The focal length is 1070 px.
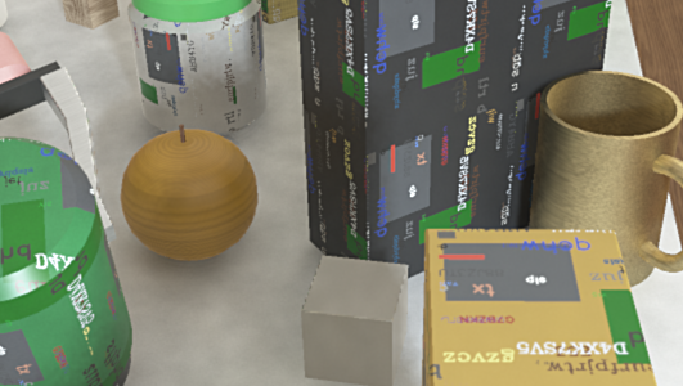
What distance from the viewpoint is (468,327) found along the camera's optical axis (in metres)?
0.264

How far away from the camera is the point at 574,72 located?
1.943 feet

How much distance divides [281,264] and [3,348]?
0.702 ft

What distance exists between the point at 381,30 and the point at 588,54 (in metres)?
0.149

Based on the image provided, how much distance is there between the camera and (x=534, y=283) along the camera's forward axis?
0.911 ft

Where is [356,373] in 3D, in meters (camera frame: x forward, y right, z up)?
(0.526, 0.008, -0.089)

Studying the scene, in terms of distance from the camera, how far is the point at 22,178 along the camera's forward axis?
0.422 m

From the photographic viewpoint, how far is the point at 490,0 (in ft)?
1.744

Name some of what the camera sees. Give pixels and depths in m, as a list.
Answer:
- jar [13, 279]: 0.397 m
- cube [89, 1]: 0.860 m
- mug [615, 167]: 0.538 m

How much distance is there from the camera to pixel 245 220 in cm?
59.6

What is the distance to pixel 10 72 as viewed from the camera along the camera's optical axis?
527 millimetres

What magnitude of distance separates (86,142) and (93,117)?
0.256 m

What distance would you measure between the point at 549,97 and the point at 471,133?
0.159 ft

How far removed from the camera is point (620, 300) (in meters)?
0.271

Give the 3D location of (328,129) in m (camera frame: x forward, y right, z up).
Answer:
(0.561, -0.007, 0.033)

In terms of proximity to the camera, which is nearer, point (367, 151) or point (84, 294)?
point (84, 294)
